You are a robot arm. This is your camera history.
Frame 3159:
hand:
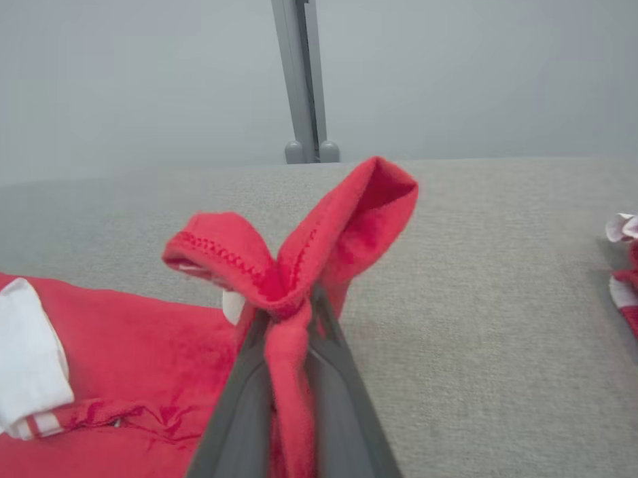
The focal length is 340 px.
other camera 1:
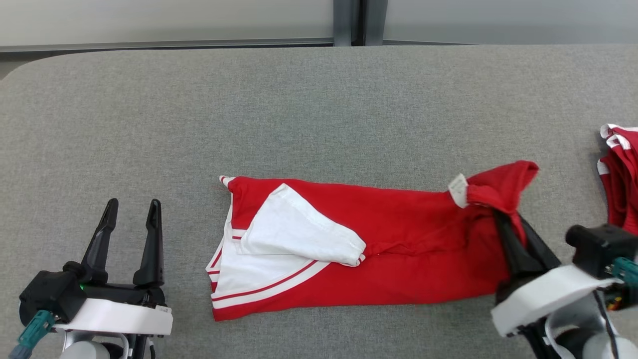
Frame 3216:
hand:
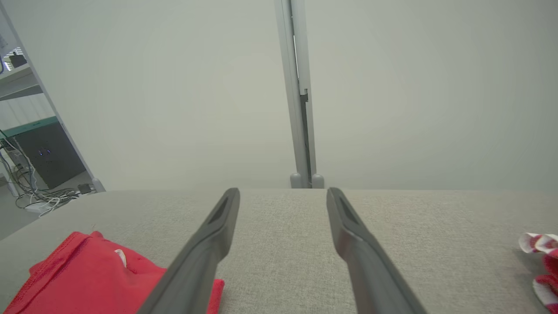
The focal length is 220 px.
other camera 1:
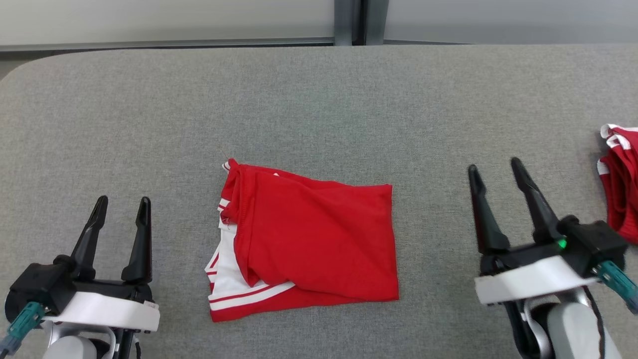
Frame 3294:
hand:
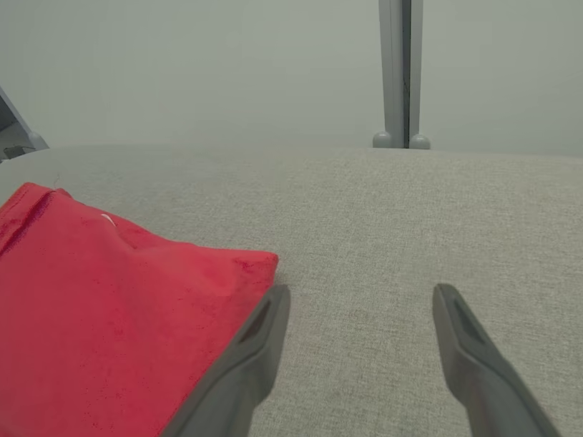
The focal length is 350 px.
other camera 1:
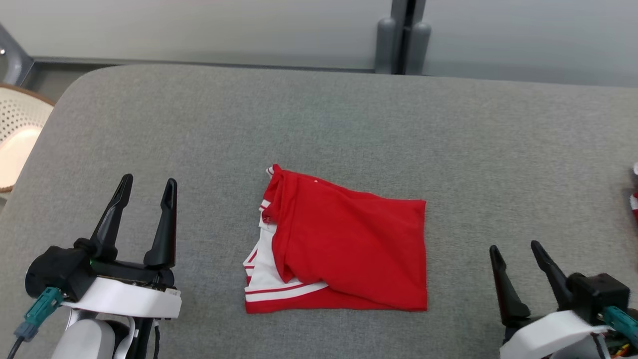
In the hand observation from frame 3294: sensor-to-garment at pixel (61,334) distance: 0.196 meters
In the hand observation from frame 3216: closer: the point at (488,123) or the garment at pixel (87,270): The garment at pixel (87,270)
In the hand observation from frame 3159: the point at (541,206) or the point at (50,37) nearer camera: The point at (541,206)
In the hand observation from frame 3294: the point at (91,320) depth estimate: 0.200 meters
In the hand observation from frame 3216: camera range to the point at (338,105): 0.589 meters
